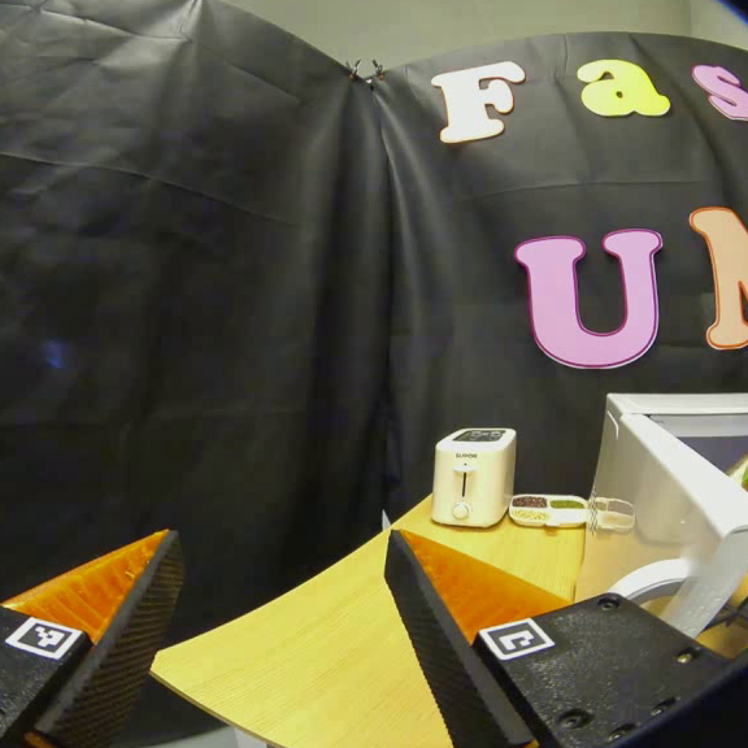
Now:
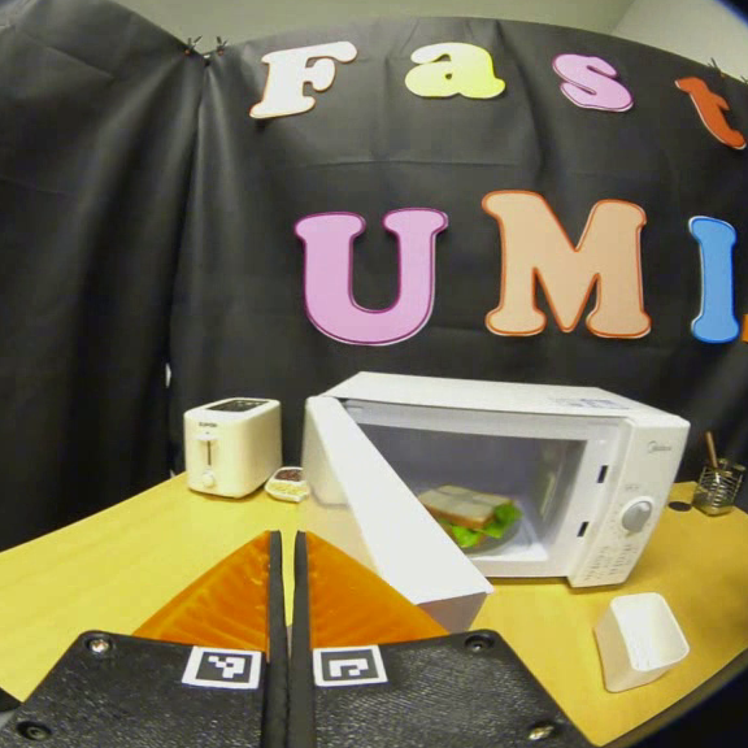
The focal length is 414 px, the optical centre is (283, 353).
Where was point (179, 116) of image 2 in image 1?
[367, 142]
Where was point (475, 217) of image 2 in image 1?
[684, 235]
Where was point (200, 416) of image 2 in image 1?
[453, 447]
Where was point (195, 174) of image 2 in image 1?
[397, 201]
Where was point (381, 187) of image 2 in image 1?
[592, 209]
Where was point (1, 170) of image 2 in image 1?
[223, 192]
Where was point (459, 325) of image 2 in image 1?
[675, 343]
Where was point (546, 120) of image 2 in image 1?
[711, 134]
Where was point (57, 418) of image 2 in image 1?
[295, 457]
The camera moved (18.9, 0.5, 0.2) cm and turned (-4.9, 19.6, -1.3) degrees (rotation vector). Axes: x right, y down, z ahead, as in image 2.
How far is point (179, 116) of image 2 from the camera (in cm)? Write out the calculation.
In image 1: (367, 142)
Lens distortion: too large to triangulate
Estimated depth ~ 91.4 cm
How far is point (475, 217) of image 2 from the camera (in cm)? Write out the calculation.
In image 1: (684, 235)
Lens distortion: too large to triangulate
Estimated depth ~ 67.3 cm
